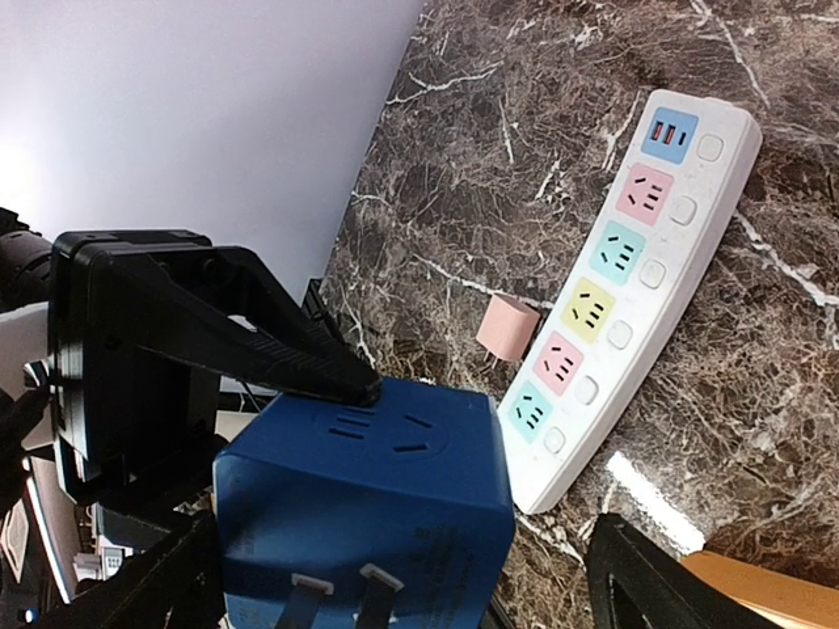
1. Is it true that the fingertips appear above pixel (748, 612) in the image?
yes
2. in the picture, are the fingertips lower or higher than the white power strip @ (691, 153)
lower
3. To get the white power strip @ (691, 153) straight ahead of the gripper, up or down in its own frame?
up
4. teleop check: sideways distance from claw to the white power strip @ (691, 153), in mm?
right by 166 millimetres
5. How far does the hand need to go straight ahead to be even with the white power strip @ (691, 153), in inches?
6.9 inches
